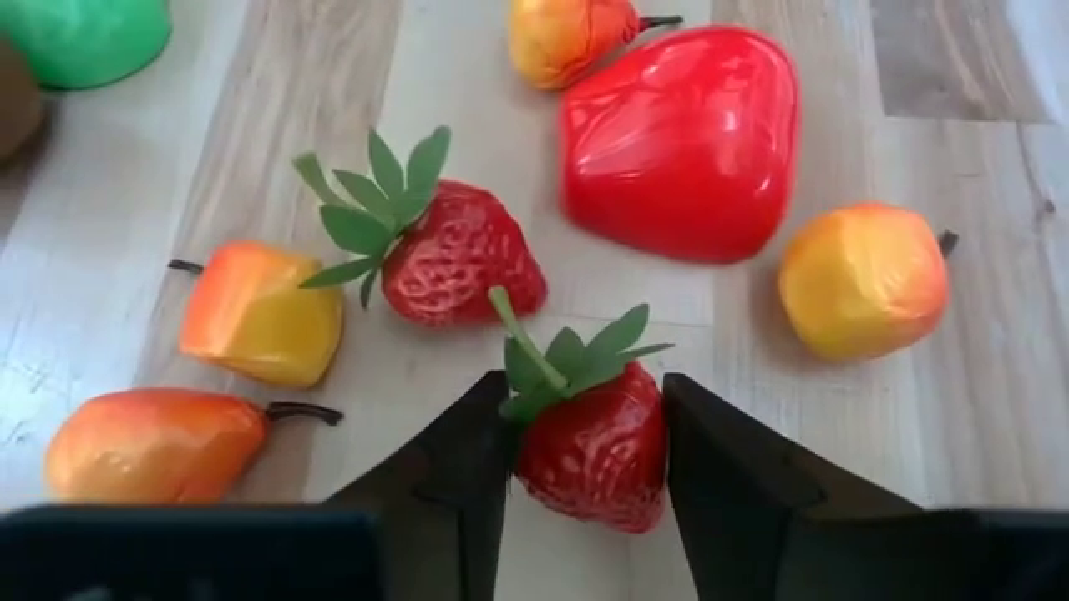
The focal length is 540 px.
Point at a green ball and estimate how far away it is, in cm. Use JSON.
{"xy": [87, 40], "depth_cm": 14.2}
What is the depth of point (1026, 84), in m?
0.139
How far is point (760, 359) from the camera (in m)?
0.121
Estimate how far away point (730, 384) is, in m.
0.120
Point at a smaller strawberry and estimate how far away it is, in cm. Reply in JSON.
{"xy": [431, 232], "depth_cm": 10.3}
